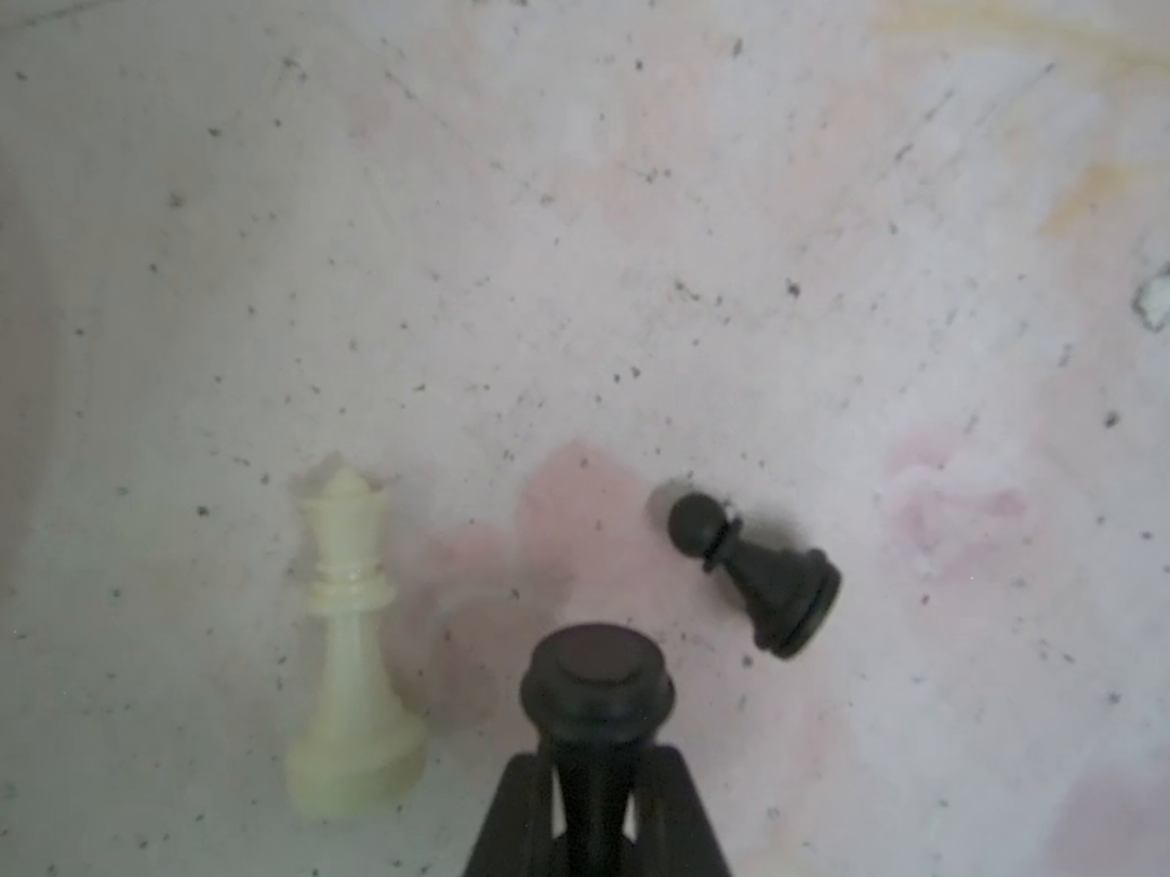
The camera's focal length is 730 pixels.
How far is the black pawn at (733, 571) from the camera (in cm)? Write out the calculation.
Real size ≈ 2.4 cm
Endpoints: (669, 539), (825, 617)
Size in the image = sqrt((825 - 669)^2 + (617 - 539)^2) = 174 px
Distance = focal length * real size / size in the image = 730 * 2.4 / 174 = 10.1 cm
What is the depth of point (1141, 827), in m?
0.116
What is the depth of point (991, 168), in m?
0.109
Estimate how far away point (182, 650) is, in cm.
11.1
